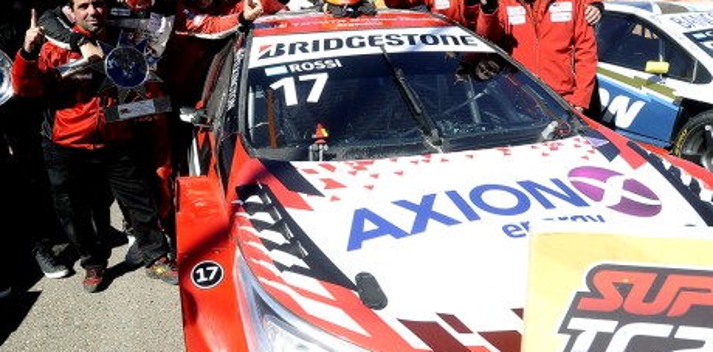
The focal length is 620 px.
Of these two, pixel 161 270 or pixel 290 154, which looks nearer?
pixel 290 154

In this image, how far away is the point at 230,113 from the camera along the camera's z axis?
269 cm

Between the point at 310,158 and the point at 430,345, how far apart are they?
1007mm

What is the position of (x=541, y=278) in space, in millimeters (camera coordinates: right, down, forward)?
(364, 202, 1270)

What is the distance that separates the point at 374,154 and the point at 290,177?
376 millimetres

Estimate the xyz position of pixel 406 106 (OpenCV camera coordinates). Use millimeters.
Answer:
(214, -302, 2705)

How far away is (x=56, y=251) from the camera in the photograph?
4114 millimetres

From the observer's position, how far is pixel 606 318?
4.19ft

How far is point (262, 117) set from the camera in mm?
2628

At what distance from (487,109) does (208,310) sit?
1.54 metres

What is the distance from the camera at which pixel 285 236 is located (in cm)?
199

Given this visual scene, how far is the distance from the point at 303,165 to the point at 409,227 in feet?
1.85

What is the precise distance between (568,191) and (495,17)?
1.94m

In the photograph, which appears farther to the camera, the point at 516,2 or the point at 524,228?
the point at 516,2

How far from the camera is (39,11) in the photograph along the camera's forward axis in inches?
140

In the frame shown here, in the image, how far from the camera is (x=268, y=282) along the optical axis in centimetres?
182

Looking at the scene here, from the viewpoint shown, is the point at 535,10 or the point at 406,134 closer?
the point at 406,134

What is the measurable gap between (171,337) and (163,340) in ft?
0.14

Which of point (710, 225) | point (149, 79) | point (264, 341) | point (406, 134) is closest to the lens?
point (264, 341)

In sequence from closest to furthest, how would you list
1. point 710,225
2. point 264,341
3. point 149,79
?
1. point 264,341
2. point 710,225
3. point 149,79

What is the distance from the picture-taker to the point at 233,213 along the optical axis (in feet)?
7.19

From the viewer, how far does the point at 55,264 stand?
377cm

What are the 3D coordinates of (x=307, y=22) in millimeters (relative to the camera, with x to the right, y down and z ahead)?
(-265, -824, 3310)
